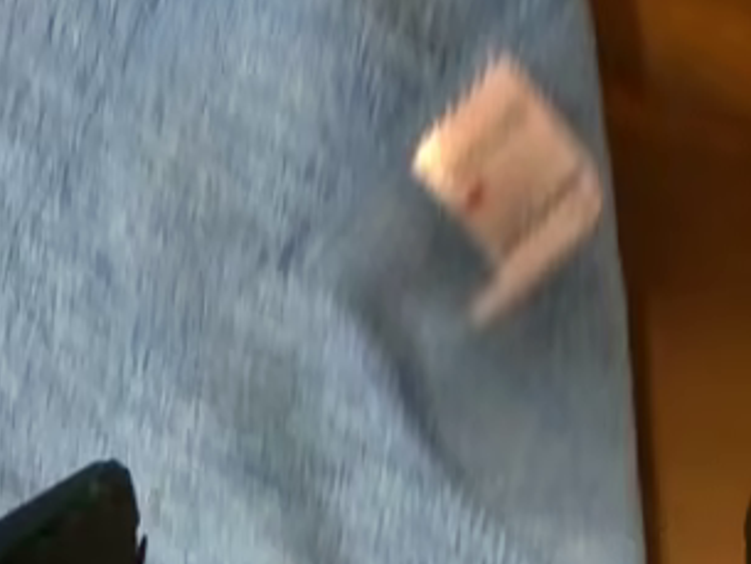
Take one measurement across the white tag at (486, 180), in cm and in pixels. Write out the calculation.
Physical span ~ 3.3 cm
Edges: (441, 121), (553, 265)
Apparent span = sqrt((553 - 441)**2 + (265 - 121)**2) = 182 px
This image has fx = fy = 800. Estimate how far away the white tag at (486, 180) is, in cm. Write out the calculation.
Depth = focal length * physical span / apparent span = 800 * 3.3 / 182 = 14.5 cm
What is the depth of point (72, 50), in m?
0.15
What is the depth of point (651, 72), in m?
0.14
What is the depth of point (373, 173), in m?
0.14
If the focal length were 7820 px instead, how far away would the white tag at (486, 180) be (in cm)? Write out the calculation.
Depth = focal length * physical span / apparent span = 7820 * 3.3 / 182 = 141.8 cm
